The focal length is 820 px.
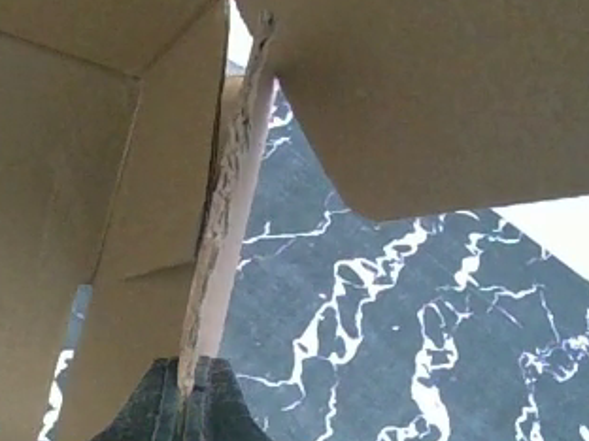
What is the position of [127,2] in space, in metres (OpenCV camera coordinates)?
(-0.042, -0.054, 0.205)

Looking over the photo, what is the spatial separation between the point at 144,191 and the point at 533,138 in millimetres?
99

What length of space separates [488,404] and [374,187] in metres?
0.243

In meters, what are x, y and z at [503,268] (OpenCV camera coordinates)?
(0.117, 0.028, 0.473)

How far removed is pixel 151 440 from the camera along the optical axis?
96mm

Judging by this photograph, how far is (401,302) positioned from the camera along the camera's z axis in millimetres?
415

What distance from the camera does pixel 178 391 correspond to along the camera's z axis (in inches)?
4.63

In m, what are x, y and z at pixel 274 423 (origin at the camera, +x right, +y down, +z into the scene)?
(-0.008, 0.082, 0.328)

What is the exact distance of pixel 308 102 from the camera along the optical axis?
179mm

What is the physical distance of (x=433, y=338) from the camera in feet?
1.333

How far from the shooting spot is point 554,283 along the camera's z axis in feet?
1.588

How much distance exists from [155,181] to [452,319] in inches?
10.07

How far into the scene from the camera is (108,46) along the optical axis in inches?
8.77

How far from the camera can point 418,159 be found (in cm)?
16.4

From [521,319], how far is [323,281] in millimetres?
118

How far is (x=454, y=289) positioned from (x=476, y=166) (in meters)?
0.293

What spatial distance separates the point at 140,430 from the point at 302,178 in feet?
1.186

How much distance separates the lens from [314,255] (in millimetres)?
413
